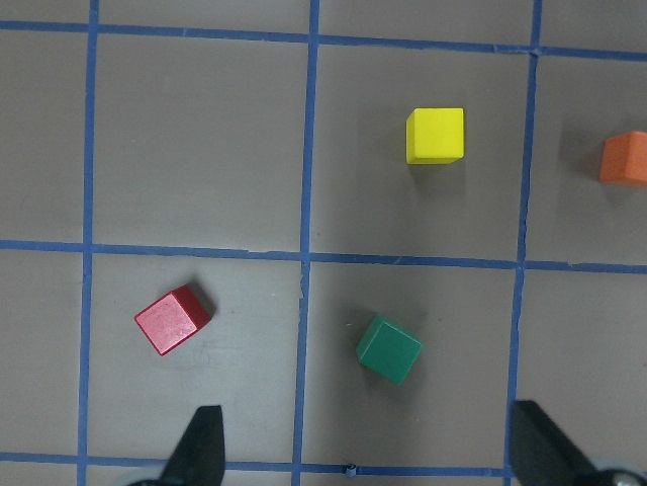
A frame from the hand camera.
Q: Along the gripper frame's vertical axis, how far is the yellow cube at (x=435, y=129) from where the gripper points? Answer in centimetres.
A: 13.7 centimetres up
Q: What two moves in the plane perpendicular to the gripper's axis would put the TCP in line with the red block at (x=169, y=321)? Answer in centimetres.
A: 17.2 centimetres left / 5.4 centimetres down
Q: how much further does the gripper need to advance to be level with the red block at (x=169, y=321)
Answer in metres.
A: 0.304 metres
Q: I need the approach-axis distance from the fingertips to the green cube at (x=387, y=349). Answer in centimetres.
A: 30.6 centimetres
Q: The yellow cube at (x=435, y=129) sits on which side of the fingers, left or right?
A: right
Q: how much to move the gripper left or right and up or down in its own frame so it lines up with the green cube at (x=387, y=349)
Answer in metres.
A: 0.047 metres right / 0.084 metres down
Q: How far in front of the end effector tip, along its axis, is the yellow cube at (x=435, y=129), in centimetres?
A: 32.6 centimetres
